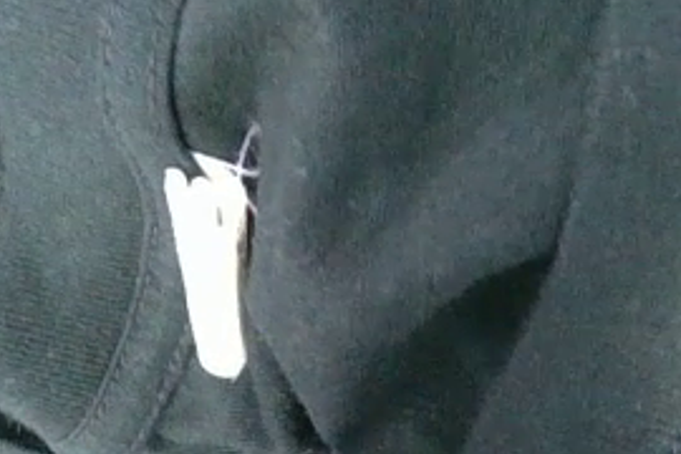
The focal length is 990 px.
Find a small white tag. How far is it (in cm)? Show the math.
Location: (213, 258)
Edges: (198, 154), (239, 372)
Size in pixels = √((239 - 198)² + (372 - 154)²) = 222 px
Actual size ≈ 2.9 cm
Distance = focal length · actual size / size in pixels = 990 · 2.9 / 222 = 12.9 cm
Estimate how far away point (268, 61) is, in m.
0.120
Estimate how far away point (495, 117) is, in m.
0.119
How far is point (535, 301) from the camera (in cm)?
12.7
